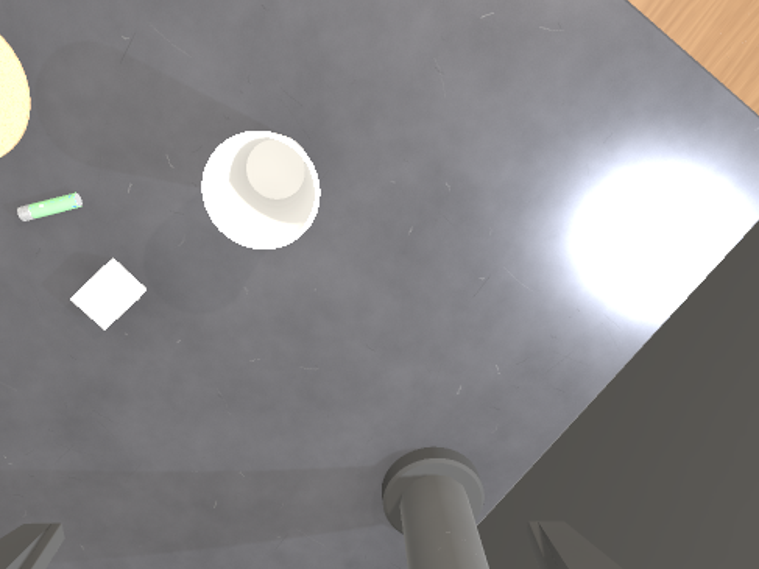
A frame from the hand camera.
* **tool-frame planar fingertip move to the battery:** 202 millimeters to the left and 7 millimeters up
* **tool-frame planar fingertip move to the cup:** 51 millimeters to the left and 17 millimeters up
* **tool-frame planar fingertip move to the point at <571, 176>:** 176 millimeters to the right and 25 millimeters up
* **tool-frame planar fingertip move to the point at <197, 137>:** 95 millimeters to the left and 53 millimeters up
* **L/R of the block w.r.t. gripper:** Left
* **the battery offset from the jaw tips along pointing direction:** 342 millimeters
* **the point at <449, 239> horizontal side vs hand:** Right
